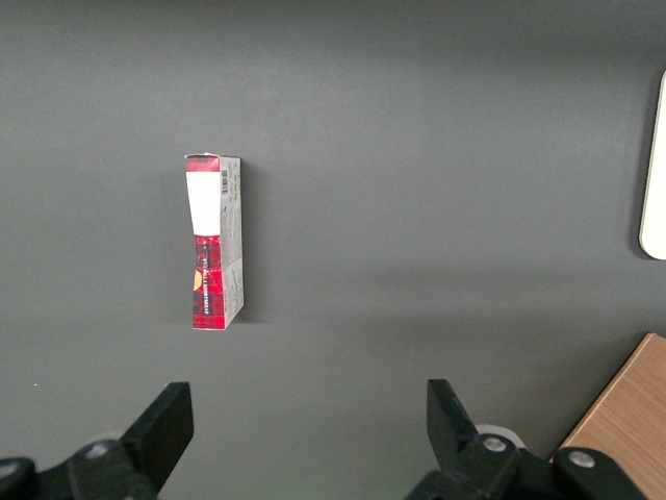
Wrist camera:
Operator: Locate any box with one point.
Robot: 214,246
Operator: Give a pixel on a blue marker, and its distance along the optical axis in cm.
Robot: Blue marker not found
